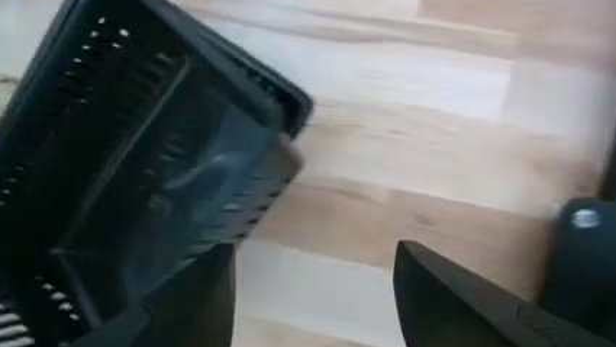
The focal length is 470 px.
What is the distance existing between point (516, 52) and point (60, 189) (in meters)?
0.247

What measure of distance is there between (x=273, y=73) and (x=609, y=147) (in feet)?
0.569

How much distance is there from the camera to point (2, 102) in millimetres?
265

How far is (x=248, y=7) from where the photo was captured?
253 millimetres

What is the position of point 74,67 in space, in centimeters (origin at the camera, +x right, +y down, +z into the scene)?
(-11.2, -5.1, 21.6)

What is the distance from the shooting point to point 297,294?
0.862 feet

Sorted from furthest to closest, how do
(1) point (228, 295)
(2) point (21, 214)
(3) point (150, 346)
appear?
(2) point (21, 214), (1) point (228, 295), (3) point (150, 346)

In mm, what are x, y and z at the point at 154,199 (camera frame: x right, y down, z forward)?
(-85, 14, 252)

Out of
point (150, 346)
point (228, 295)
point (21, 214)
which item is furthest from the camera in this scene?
point (21, 214)

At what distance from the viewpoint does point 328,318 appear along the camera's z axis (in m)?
0.262

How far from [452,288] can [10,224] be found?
8.97 inches

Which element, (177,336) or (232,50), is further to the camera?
(232,50)

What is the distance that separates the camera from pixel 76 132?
0.232 m

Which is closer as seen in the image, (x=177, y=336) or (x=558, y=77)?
(x=177, y=336)

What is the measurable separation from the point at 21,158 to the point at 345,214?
0.167 metres

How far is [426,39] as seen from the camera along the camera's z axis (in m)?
0.249

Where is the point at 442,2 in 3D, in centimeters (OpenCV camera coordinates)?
(6.8, -8.7, 24.7)

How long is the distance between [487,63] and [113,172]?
0.207 m

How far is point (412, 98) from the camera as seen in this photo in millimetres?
251

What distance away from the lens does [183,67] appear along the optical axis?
24.4cm

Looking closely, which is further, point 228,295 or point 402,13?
point 402,13

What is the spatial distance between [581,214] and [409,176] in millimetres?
80

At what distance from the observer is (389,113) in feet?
0.828
